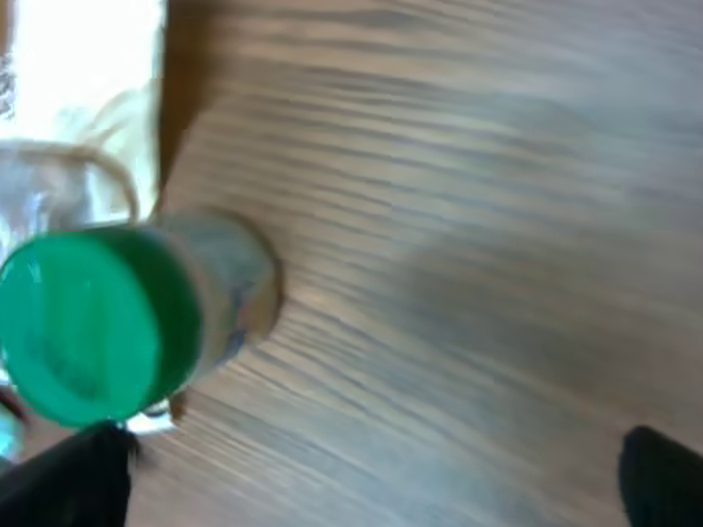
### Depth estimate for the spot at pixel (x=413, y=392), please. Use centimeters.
About 22.3 cm

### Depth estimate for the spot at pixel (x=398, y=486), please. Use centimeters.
About 23.2 cm

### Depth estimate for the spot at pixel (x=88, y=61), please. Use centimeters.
About 18.5 cm

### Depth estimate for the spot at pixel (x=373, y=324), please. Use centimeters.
About 22.5 cm

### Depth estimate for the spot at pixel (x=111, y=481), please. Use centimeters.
About 9.1 cm

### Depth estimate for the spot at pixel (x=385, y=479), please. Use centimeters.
About 23.4 cm

